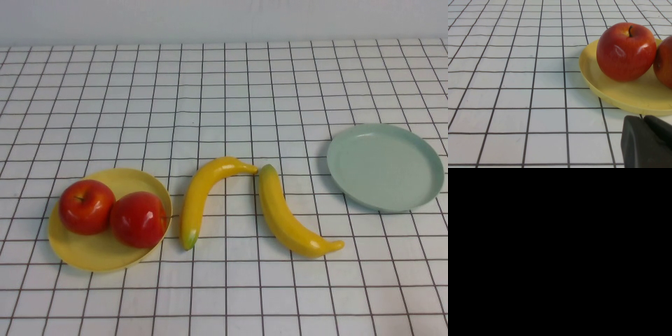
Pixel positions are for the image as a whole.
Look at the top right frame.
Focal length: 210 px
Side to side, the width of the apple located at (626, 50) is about 7.5 cm.
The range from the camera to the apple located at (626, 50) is 26.6 cm.
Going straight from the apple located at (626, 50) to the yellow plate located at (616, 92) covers 6.3 cm.
